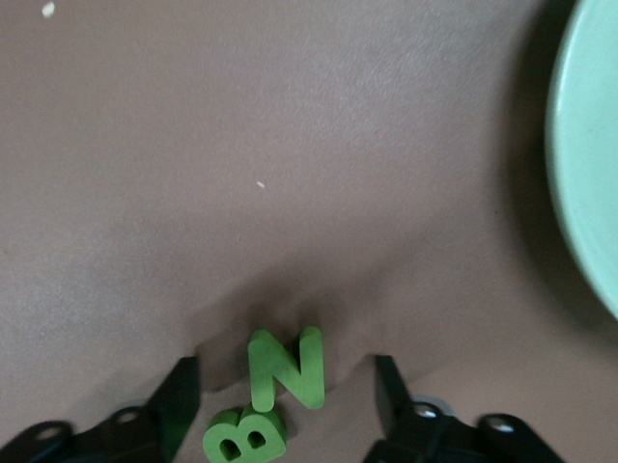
Please report the left/right offset of the round pale green plate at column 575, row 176 from the gripper. In centimeters, please.
10 cm to the right.
In the gripper frame, how far must I translate up or down so I'm aligned with the round pale green plate? In centimeters, please.
8 cm up.
